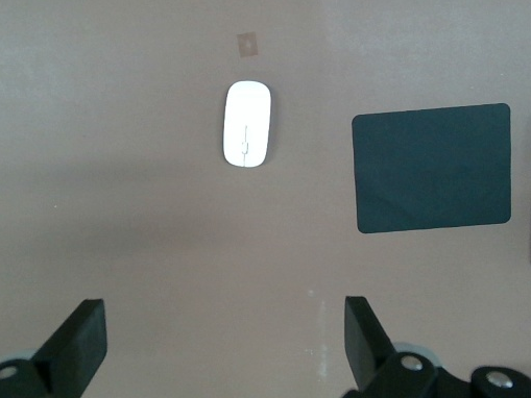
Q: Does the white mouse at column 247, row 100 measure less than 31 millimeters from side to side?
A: no
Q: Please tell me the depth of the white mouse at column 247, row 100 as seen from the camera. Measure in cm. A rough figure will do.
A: Depth: 52 centimeters.
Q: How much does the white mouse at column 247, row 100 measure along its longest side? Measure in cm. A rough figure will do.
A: It's 11 centimeters long.
